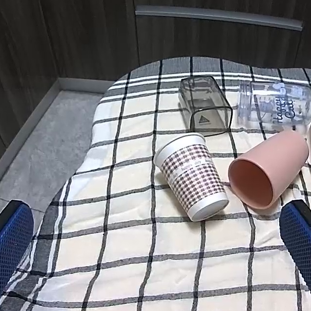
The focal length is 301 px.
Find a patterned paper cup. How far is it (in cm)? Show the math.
Pixel: (191, 177)
Endpoints: (173, 139), (210, 216)
Apparent span = sqrt((210 - 173)^2 + (216 - 139)^2) = 85 px
Actual span ≈ 10.2 cm
Distance = focal length * actual span / apparent span = 301 * 10.2 / 85 = 36.1 cm
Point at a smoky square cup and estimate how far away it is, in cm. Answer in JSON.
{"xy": [205, 106], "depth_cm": 42.8}
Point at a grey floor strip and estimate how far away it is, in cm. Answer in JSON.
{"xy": [43, 138], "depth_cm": 112.3}
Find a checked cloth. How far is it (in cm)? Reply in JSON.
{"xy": [160, 299], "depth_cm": 27.6}
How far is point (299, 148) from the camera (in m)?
0.359
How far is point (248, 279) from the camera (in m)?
0.287
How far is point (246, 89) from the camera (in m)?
0.450
